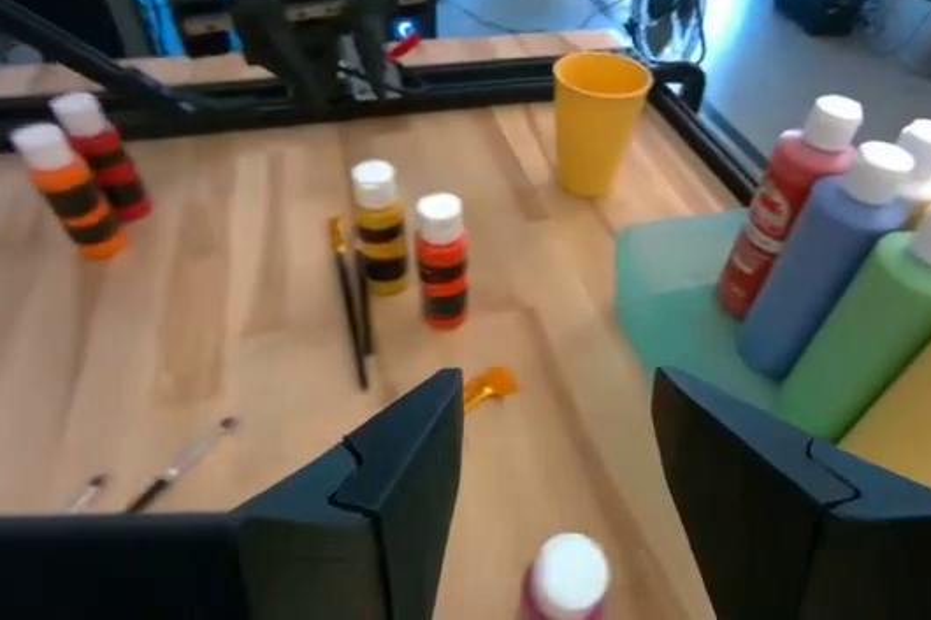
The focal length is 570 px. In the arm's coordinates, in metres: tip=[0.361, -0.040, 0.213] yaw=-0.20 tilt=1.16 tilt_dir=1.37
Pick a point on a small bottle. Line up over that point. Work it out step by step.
Small bottle: pixel (854, 209)
Going straight down, the gripper lands at: (546, 603)
Offset right in the picture: about 0.168 m
Offset up in the picture: about 0.180 m
Picture right, in the arm's axes = (cos(yaw), sin(yaw)) = (cos(-0.20), sin(-0.20)) = (0.980, -0.199)
Picture up, in the arm's axes = (-sin(yaw), cos(yaw)) = (0.199, 0.980)
Move = offset right * picture right + offset up * picture up = 0.168 * (0.980, -0.199) + 0.180 * (0.199, 0.980) = (0.200, 0.143) m
Goal = tip + move = (0.361, -0.040) + (0.200, 0.143) = (0.561, 0.103) m
Distance to move = sqrt(0.200^2 + 0.143^2) = 0.246 m
Lined up already (within 0.02 m)? 0.246 >= 0.02, so no
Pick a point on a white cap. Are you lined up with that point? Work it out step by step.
White cap: pixel (573, 566)
Going straight down, the gripper lands at: (546, 603)
Offset right in the picture: about 0.010 m
Offset up in the picture: about 0.012 m
Picture right, in the arm's axes = (cos(yaw), sin(yaw)) = (cos(-0.20), sin(-0.20)) = (0.980, -0.199)
Picture up, in the arm's axes = (-sin(yaw), cos(yaw)) = (0.199, 0.980)
Move = offset right * picture right + offset up * picture up = 0.010 * (0.980, -0.199) + 0.012 * (0.199, 0.980) = (0.012, 0.010) m
Goal = tip + move = (0.361, -0.040) + (0.012, 0.010) = (0.373, -0.030) m
Distance to move = sqrt(0.012^2 + 0.010^2) = 0.016 m
Lined up (within 0.02 m)? 0.016 < 0.02, so yes
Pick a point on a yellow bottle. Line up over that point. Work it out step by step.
Yellow bottle: pixel (376, 208)
Going straight down, the gripper lands at: (546, 603)
Offset right in the picture: about -0.102 m
Offset up in the picture: about 0.242 m
Picture right, in the arm's axes = (cos(yaw), sin(yaw)) = (cos(-0.20), sin(-0.20)) = (0.980, -0.199)
Picture up, in the arm's axes = (-sin(yaw), cos(yaw)) = (0.199, 0.980)
Move = offset right * picture right + offset up * picture up = -0.102 * (0.980, -0.199) + 0.242 * (0.199, 0.980) = (-0.052, 0.257) m
Goal = tip + move = (0.361, -0.040) + (-0.052, 0.257) = (0.309, 0.217) m
Distance to move = sqrt((-0.052)^2 + 0.257^2) = 0.262 m
Lined up already (within 0.02 m)? 0.262 >= 0.02, so no
